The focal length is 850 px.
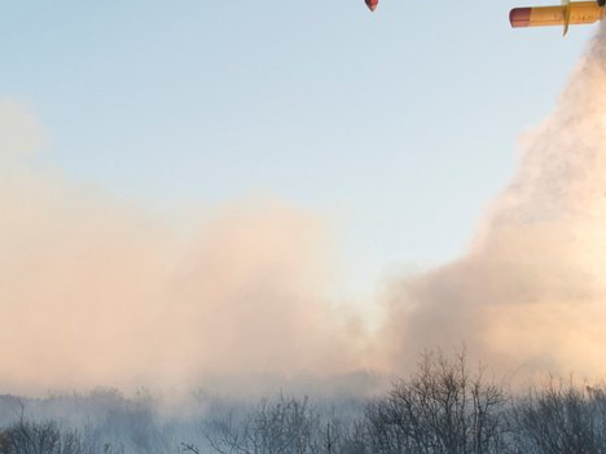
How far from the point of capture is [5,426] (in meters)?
32.5

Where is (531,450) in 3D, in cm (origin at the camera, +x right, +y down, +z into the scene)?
(534, 527, 1963)

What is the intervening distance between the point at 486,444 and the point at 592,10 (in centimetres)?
1124

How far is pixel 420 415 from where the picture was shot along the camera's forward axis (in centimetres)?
2196

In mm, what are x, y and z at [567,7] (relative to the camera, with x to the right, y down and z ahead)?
(6792, -5579, 22408)

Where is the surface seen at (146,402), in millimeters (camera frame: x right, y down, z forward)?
(-6172, 7023, 33333)

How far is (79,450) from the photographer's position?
24.2 metres

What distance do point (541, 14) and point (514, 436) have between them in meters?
10.9

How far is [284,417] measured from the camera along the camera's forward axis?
25197mm

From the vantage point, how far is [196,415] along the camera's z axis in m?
31.9

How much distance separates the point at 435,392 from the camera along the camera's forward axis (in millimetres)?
21987

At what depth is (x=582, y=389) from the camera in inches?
1053

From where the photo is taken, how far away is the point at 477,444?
20072mm
